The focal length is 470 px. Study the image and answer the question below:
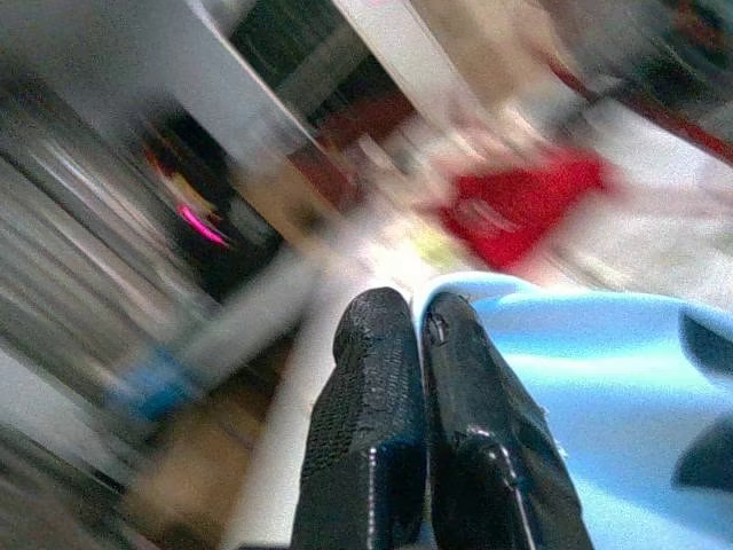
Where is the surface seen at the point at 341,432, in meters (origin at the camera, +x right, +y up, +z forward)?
(-0.004, -0.020, 0.060)

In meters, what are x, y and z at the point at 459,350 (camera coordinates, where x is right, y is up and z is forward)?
(0.013, -0.011, 0.070)

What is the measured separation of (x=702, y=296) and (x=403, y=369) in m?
0.403

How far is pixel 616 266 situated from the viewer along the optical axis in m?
0.498

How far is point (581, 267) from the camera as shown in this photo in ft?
1.798

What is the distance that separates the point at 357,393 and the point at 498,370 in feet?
0.067

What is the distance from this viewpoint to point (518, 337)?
4.05 inches

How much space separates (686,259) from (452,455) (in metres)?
0.458

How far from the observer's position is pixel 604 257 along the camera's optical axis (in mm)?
530

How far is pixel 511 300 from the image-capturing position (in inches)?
3.98

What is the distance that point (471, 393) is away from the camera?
62 millimetres

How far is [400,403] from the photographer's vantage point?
6.2 centimetres

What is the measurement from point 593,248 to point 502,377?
555 mm

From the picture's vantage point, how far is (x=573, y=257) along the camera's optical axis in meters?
0.576

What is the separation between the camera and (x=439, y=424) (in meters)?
0.062

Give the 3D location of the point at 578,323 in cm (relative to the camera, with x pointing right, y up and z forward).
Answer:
(4.5, -1.0, 10.1)
